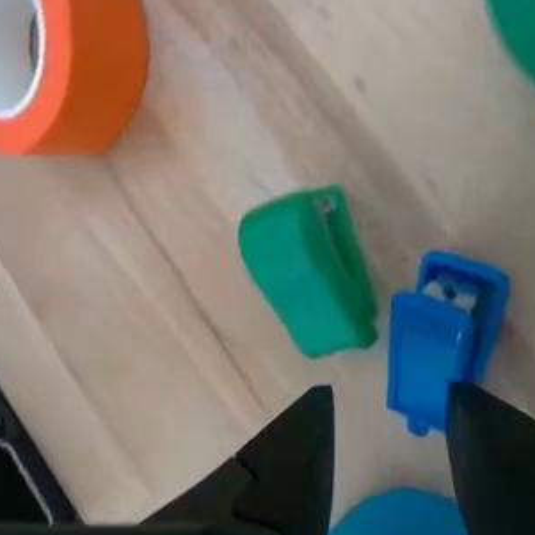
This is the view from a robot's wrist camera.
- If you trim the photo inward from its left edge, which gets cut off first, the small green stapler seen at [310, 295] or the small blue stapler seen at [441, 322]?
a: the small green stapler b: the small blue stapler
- a
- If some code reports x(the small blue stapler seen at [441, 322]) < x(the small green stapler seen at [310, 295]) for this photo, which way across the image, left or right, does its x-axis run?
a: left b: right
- a
